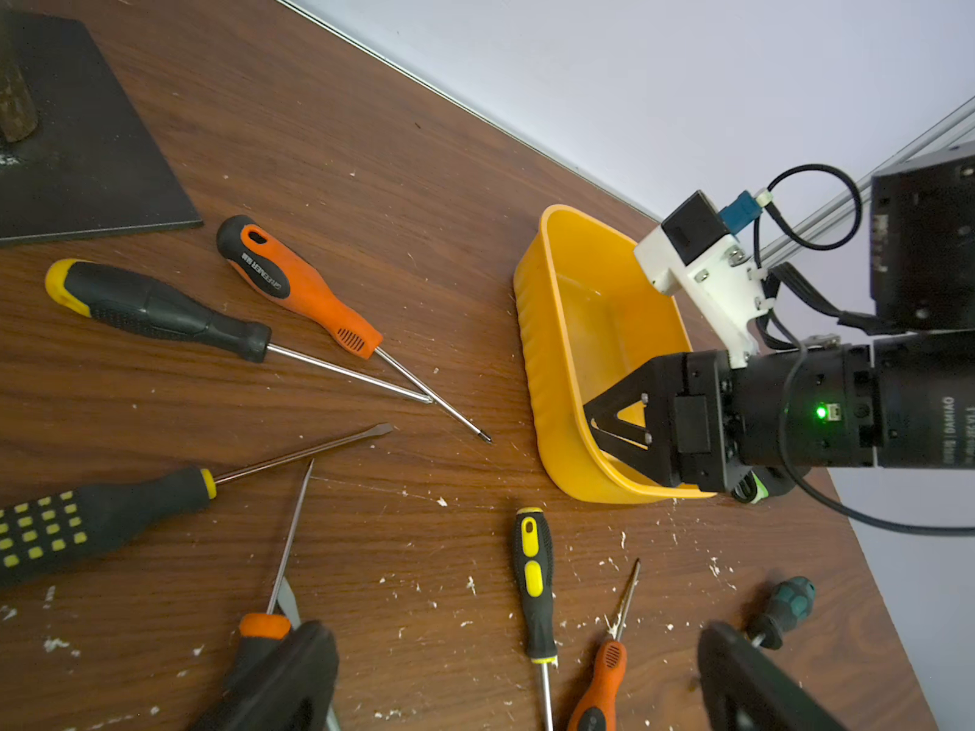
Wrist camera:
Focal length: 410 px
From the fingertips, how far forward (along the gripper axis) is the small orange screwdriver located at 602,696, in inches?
about 3.2 inches

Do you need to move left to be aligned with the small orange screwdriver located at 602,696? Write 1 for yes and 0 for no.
0

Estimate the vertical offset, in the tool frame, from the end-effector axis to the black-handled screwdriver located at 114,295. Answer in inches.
up: 1.6 inches

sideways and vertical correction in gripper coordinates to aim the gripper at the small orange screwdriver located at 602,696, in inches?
right: 2.2 inches, then down: 6.9 inches

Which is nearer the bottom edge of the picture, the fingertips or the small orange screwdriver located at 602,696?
the small orange screwdriver located at 602,696

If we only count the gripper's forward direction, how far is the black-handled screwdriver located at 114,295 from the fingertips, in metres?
about 0.125 metres

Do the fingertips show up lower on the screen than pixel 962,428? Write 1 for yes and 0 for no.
1

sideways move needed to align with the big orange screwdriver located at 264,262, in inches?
left: 5.5 inches

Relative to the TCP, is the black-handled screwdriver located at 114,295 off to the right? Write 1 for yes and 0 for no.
0

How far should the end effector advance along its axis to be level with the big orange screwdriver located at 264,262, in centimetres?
about 17.5 centimetres

